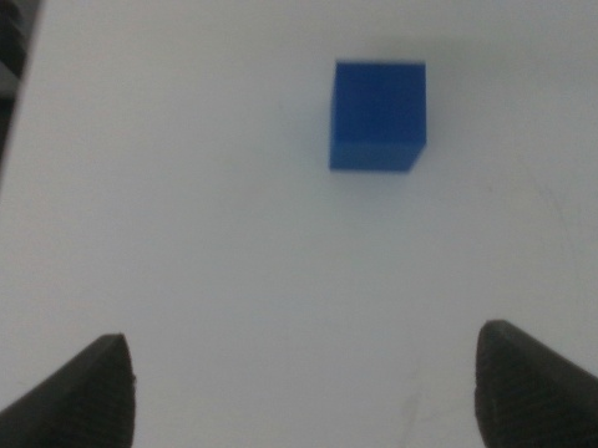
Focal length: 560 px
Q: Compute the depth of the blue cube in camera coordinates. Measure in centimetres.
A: 30.0 cm
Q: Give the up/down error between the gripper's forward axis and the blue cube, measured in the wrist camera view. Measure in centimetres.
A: Up 1.4 cm
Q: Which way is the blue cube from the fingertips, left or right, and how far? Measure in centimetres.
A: Right 4.2 cm
